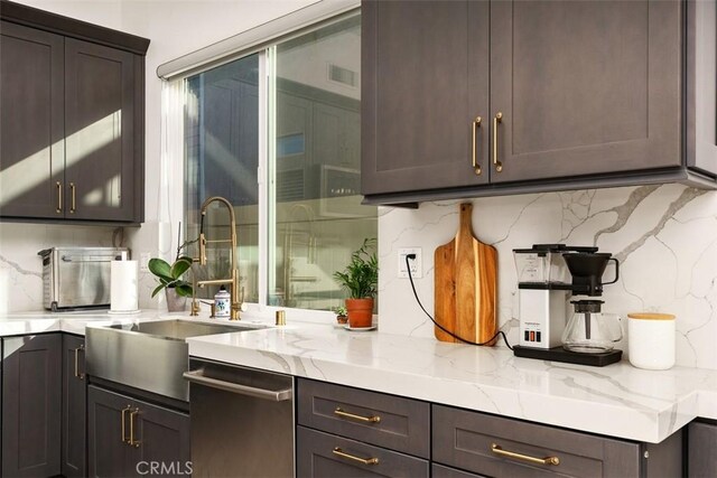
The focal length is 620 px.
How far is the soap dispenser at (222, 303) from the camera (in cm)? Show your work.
Edge pixels: (222, 285), (222, 317)
Actual size ≈ 15.6 cm
Size in the image = 317 − 285 = 32 px
Depth = focal length × actual size / size in the image = 620 × 15.6 / 32 = 302.2 cm
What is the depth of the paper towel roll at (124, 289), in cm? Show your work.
Edge pixels: (124, 260), (124, 312)
Actual size ≈ 27.3 cm
Size in the image = 312 − 260 = 52 px
Depth = focal length × actual size / size in the image = 620 × 27.3 / 52 = 325.5 cm
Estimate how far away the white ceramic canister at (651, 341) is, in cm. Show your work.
Edge pixels: (651, 312), (651, 370)
Actual size ≈ 14.8 cm
Size in the image = 370 − 312 = 58 px
Depth = focal length × actual size / size in the image = 620 × 14.8 / 58 = 158.2 cm
